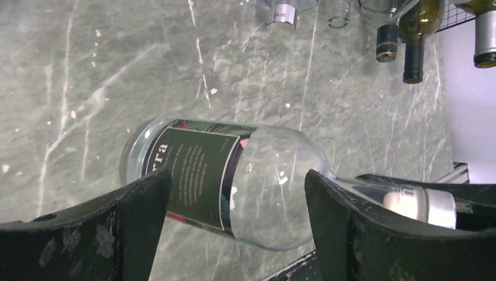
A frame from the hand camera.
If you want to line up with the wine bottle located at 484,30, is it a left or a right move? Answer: right
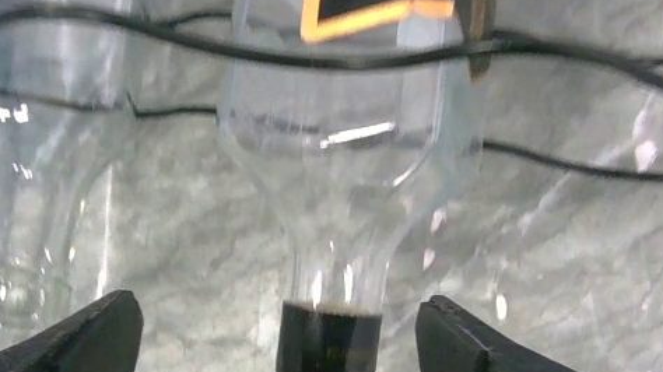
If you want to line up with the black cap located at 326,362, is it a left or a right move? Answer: right
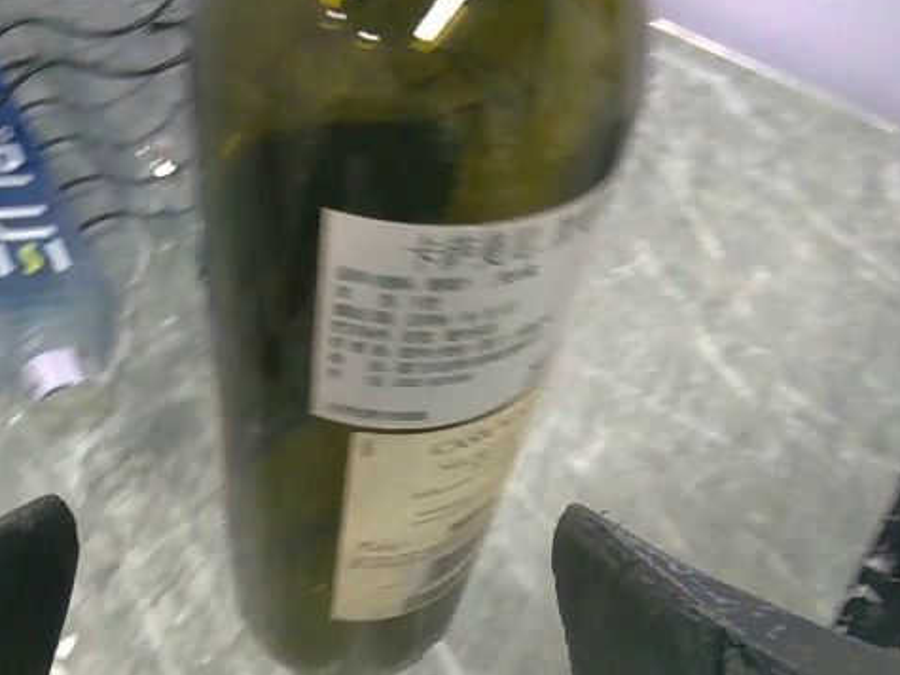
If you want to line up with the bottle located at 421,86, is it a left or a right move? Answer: right
